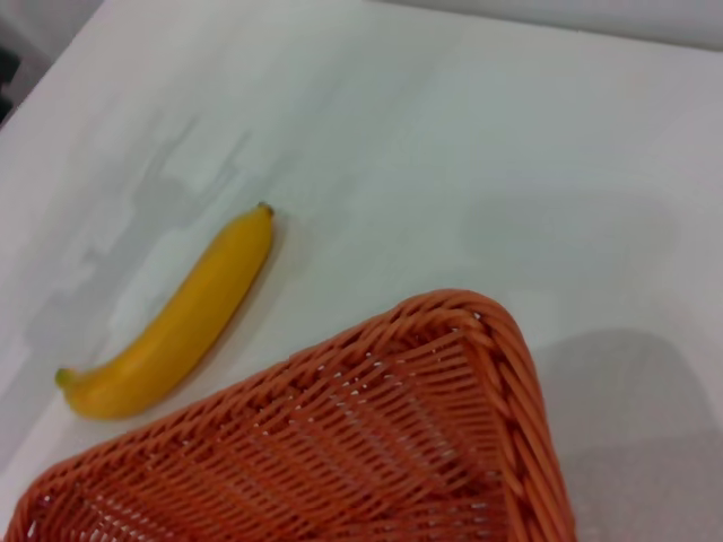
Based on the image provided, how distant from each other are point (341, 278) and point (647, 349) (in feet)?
0.546

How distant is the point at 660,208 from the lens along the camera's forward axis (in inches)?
12.87

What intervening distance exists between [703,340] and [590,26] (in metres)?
0.210

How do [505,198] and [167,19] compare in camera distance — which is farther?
[167,19]

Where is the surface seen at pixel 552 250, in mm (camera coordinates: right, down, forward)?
(90, -11, 337)

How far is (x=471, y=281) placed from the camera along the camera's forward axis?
348 mm

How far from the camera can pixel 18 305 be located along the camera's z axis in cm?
52.5

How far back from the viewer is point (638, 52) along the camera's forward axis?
0.382m

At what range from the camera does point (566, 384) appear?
0.996ft

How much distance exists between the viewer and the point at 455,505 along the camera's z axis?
0.290m

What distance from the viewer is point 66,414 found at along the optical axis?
0.446 metres

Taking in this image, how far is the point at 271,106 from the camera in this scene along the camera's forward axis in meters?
0.499

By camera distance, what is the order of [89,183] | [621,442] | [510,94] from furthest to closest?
1. [89,183]
2. [510,94]
3. [621,442]

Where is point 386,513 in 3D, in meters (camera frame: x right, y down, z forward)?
(0.008, 0.105, 0.300)

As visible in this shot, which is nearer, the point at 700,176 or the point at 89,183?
the point at 700,176

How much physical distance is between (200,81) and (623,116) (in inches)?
13.38

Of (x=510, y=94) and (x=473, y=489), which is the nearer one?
(x=473, y=489)

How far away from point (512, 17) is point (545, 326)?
22.1cm

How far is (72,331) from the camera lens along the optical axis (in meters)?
0.482

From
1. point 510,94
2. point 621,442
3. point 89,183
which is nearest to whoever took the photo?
point 621,442

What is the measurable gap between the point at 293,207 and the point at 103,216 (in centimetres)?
18.0

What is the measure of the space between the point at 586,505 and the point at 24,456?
1.160ft

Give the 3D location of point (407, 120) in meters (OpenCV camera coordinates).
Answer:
(0.024, -0.096, 0.429)
